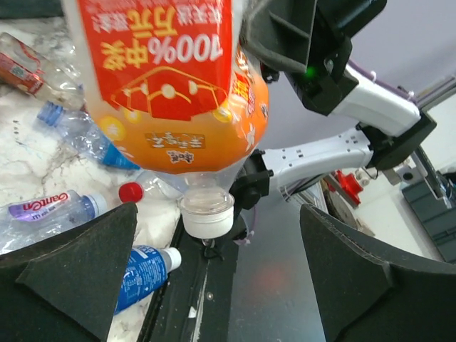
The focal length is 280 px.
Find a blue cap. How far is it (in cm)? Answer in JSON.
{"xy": [51, 112], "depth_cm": 38.3}
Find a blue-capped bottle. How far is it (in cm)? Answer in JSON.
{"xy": [75, 125], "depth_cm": 42.1}
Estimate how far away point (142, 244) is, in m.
0.408
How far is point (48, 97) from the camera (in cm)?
39.6
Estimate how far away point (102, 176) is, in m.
0.422
